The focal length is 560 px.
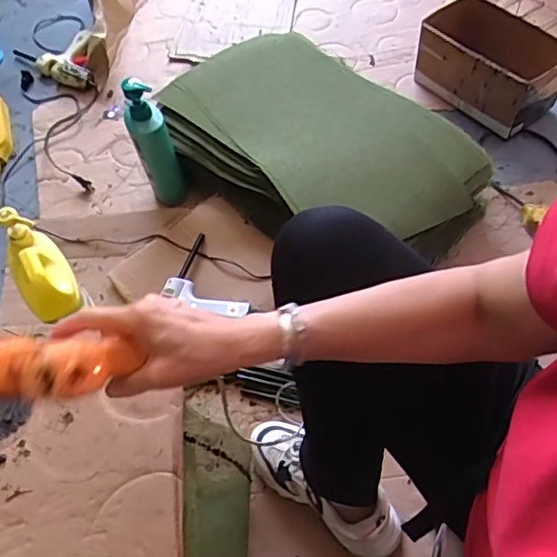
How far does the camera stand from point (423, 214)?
3.099 feet

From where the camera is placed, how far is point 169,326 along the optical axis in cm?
43.8

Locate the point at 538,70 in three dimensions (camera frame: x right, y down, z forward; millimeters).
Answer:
(513, -409, 1101)

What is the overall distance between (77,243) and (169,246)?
172 millimetres

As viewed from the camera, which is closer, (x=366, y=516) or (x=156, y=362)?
(x=156, y=362)

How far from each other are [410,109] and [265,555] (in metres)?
0.800

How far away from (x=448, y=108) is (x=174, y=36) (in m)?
0.677

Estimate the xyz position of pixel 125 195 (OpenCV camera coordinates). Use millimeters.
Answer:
(-305, -164, 1173)

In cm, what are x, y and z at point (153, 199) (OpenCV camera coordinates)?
(-24.6, -15.4, 115.7)

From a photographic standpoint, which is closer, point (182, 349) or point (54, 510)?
point (182, 349)

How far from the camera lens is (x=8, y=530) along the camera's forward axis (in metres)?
0.508

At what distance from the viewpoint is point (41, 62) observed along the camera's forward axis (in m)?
1.374

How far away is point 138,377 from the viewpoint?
434mm

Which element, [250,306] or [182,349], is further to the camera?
[250,306]

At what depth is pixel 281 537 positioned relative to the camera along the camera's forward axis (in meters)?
0.792

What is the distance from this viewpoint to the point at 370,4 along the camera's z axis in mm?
1491

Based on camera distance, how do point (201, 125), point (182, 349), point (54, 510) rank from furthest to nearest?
point (201, 125)
point (54, 510)
point (182, 349)

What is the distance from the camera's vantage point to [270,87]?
3.681 ft

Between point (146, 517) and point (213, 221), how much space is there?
0.652m

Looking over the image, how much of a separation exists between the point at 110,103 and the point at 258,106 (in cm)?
40.4

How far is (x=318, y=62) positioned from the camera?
1.148 m

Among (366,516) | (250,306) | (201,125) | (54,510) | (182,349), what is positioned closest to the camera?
(182,349)

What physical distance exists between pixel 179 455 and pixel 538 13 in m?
1.434
